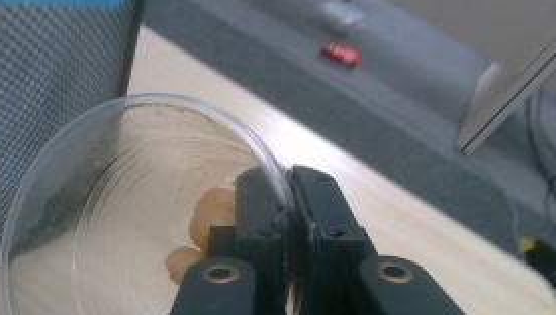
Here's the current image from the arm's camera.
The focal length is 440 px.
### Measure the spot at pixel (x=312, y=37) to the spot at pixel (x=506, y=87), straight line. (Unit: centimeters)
71.8 cm or so.

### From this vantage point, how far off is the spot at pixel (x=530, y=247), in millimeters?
1371 mm, roughly.

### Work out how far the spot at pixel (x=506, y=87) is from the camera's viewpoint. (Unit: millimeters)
Roughly 1459 mm from the viewpoint.

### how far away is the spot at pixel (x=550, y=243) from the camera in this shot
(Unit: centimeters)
I'd estimate 142.6 cm.

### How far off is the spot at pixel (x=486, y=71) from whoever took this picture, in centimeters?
That's 190.0 cm.

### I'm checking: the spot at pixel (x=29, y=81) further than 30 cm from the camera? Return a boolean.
False

